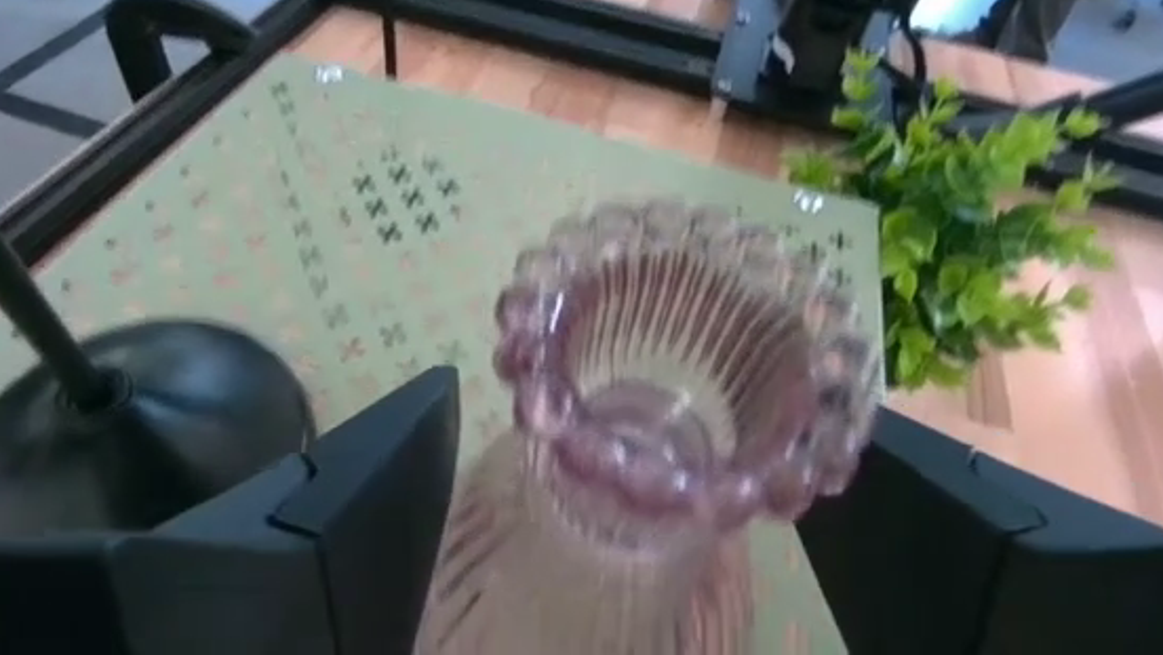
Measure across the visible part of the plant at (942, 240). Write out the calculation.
Real size ≈ 8.7 cm
Edges: (903, 388), (970, 135)
Size in the image = √((970 − 903)² + (388 − 135)²) = 262 px
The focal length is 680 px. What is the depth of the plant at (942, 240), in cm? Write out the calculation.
Distance = focal length × real size ÷ size in the image = 680 × 8.7 ÷ 262 = 22.6 cm
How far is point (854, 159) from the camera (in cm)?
25.7
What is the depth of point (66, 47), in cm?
189.4
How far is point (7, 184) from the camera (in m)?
1.532
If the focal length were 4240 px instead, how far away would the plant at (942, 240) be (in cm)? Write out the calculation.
Distance = focal length × real size ÷ size in the image = 4240 × 8.7 ÷ 262 = 140.8 cm
